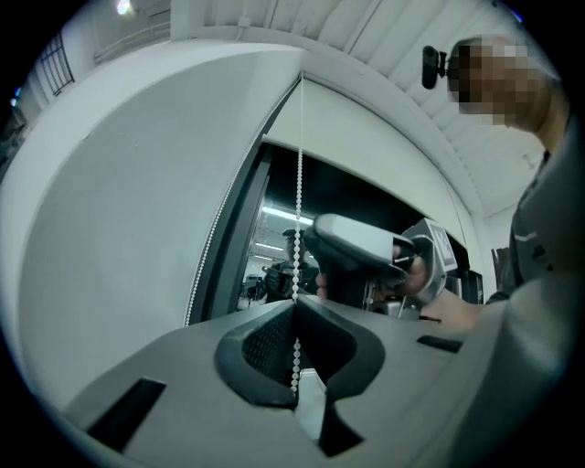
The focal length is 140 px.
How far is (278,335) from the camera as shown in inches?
2.98

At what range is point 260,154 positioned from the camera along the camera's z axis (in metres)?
0.37

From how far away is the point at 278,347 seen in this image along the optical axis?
7.4cm

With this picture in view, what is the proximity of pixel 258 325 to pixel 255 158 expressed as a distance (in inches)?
15.14

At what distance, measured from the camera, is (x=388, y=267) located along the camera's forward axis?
11.2 centimetres

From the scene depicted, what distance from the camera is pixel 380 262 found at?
0.369 ft

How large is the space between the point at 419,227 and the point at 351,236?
0.324ft

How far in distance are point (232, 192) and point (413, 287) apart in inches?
13.38

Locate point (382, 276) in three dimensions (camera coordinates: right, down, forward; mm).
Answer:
(94, 47, 128)

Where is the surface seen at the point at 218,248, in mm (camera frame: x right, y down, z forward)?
(-142, 29, 239)

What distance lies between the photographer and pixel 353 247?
118mm

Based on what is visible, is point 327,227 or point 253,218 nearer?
point 327,227

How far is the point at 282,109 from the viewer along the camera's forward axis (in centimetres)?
41.6

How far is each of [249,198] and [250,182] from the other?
0.171 feet

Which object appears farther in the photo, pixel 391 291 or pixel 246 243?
pixel 246 243

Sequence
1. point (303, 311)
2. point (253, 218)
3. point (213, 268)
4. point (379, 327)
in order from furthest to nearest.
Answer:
1. point (253, 218)
2. point (213, 268)
3. point (303, 311)
4. point (379, 327)

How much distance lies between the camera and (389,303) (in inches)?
4.40
